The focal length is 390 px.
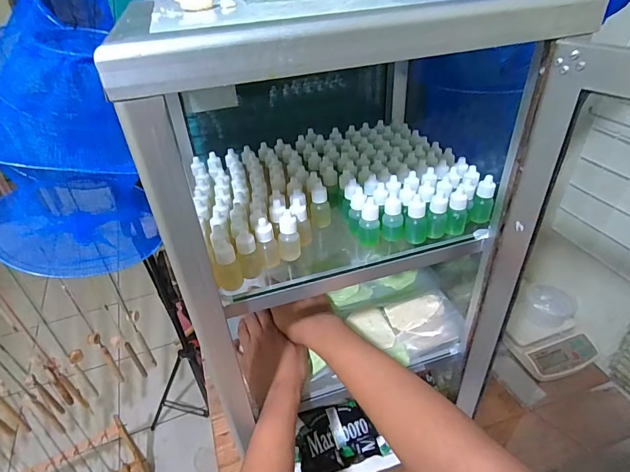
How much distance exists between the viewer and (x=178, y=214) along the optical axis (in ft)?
0.929

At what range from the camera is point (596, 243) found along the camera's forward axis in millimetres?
768

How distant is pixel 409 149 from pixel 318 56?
0.908 ft

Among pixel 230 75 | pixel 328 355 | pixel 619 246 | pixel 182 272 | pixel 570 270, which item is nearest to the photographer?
pixel 230 75

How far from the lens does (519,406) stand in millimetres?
749

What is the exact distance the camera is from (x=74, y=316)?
1.031 m

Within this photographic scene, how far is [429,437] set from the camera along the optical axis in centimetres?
33.9

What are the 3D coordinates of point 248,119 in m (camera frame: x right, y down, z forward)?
(-0.109, -0.191, 0.637)

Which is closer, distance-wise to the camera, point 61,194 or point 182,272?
point 182,272

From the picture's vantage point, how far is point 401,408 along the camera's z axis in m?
0.363

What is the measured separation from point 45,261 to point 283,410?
1.187 ft

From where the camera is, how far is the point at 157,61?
0.226 m

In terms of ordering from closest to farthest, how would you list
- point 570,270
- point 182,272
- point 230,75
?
point 230,75 < point 182,272 < point 570,270

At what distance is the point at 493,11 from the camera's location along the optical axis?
268 mm

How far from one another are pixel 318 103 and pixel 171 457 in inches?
55.85

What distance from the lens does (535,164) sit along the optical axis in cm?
34.6

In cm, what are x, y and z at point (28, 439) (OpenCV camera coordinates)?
(-83.0, 59.0, 112.4)

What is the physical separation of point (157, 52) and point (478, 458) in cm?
37.4

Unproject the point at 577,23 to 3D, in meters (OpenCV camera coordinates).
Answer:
(0.200, -0.163, 0.300)

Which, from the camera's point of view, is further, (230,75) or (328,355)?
(328,355)

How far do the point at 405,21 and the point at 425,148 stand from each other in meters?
0.266

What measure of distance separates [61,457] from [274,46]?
1.455 m

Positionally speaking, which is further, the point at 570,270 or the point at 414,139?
the point at 570,270
